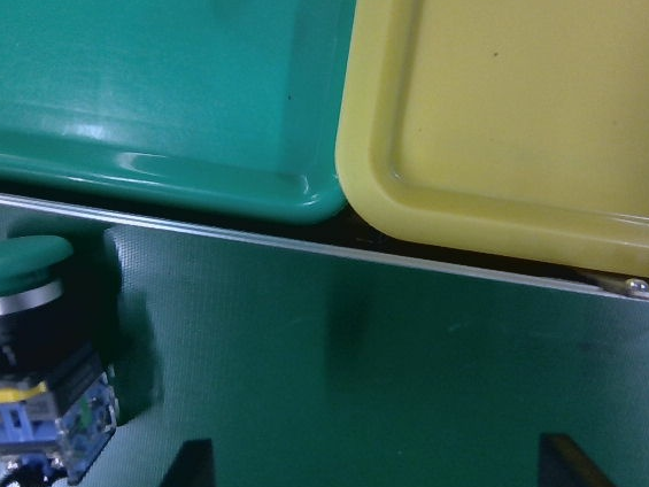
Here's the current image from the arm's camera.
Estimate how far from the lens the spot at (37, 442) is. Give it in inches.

The camera is 6.7 in from the spot at (37, 442).

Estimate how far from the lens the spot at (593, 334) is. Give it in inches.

The camera is 7.4 in from the spot at (593, 334).

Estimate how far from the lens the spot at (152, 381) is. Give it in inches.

The camera is 7.7 in from the spot at (152, 381).

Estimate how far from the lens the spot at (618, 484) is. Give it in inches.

The camera is 7.6 in from the spot at (618, 484).

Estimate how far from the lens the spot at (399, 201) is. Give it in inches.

The camera is 8.8 in from the spot at (399, 201).

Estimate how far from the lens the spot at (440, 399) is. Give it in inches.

The camera is 7.6 in from the spot at (440, 399).

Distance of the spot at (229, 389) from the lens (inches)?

About 7.7 in.

